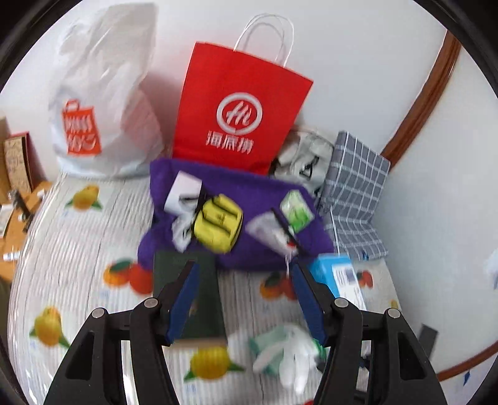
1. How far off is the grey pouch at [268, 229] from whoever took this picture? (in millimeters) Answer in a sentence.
Relative to the camera, the grey pouch at [268, 229] sits at a depth of 362 mm.
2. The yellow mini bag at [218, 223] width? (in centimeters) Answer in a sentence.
The width of the yellow mini bag at [218, 223] is 7.6 cm.
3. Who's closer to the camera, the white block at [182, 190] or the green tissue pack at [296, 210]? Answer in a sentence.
In the depth comparison of the white block at [182, 190] and the green tissue pack at [296, 210], the closer one is the white block.
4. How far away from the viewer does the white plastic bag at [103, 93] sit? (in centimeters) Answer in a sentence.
Seen from the camera, the white plastic bag at [103, 93] lies at a depth of 16.5 cm.
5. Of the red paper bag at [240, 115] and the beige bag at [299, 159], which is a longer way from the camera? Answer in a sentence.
Given the red paper bag at [240, 115] and the beige bag at [299, 159], the farther one from the lens is the beige bag.
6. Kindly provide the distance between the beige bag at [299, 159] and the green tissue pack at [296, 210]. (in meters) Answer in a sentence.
The green tissue pack at [296, 210] lies at a distance from the beige bag at [299, 159] of about 0.144 m.
